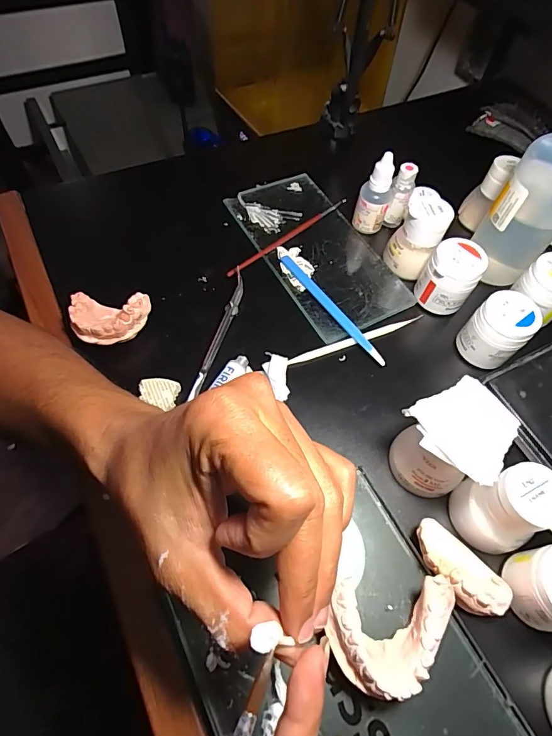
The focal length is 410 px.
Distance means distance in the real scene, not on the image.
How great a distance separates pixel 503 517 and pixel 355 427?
111 millimetres

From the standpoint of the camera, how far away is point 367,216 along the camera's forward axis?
1.320 feet

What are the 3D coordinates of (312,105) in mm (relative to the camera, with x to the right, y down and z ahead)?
(64, -463, 729)

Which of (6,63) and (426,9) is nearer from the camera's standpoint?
(426,9)

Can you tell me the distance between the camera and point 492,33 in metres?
0.531

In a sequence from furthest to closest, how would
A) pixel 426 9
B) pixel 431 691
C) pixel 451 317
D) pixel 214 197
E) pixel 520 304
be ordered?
pixel 426 9, pixel 214 197, pixel 451 317, pixel 520 304, pixel 431 691

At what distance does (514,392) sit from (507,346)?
0.036 meters

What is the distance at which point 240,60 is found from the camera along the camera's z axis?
0.977 metres

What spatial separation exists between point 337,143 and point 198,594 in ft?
1.697

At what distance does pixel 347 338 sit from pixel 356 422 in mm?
74

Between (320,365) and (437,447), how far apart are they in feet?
0.407

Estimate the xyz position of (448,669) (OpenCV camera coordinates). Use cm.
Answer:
(9.9, 17.4, 23.8)

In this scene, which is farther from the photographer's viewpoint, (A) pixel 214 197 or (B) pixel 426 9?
(B) pixel 426 9

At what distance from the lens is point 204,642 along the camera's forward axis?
0.763 ft

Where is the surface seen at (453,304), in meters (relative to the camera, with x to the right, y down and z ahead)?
(0.154, -0.055, 0.357)

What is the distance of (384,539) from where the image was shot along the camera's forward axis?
273mm

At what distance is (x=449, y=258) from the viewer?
337 mm

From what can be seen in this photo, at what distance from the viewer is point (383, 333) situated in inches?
14.16

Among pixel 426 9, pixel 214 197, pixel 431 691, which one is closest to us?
pixel 431 691

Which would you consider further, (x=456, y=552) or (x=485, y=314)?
(x=485, y=314)

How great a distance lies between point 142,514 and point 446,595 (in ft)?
0.586

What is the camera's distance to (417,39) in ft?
2.277

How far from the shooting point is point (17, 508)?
990 mm
